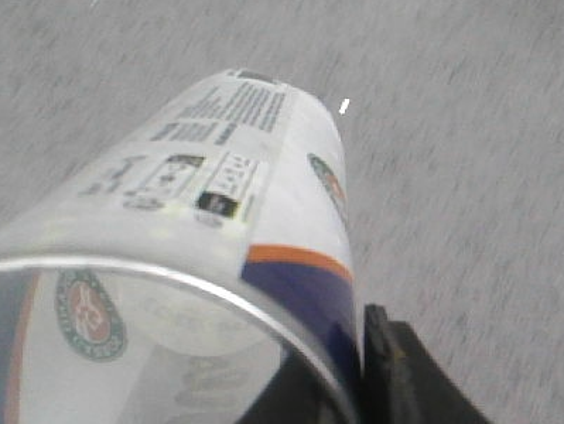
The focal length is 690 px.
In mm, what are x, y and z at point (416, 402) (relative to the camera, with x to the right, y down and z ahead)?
(17, 25, 88)

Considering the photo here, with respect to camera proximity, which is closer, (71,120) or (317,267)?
(317,267)

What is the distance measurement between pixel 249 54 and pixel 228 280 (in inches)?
13.42

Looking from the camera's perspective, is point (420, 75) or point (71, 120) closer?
point (71, 120)

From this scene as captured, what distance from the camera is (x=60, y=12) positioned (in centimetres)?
42.4

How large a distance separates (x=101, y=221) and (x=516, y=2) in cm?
44.0

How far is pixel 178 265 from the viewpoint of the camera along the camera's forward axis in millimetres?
98

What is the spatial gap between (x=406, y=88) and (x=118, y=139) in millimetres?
173

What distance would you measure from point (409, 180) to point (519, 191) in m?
0.067

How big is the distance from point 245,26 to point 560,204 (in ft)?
0.720

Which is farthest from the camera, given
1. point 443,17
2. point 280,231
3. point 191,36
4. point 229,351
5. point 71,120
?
point 443,17

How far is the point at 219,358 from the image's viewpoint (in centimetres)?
17.0

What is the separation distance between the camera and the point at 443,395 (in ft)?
0.298

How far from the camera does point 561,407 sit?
1.098 feet

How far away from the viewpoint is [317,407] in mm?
90

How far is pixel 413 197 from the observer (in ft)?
1.265

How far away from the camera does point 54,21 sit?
420mm

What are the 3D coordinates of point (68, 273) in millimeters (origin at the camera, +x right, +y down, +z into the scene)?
(-45, 13, 154)

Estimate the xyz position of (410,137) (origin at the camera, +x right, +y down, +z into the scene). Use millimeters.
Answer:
(76, -44, 405)

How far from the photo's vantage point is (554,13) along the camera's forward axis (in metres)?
0.473

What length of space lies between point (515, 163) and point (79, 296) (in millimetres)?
312

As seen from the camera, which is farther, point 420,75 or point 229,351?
point 420,75

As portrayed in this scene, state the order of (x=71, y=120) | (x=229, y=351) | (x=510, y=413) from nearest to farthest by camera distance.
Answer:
1. (x=229, y=351)
2. (x=510, y=413)
3. (x=71, y=120)
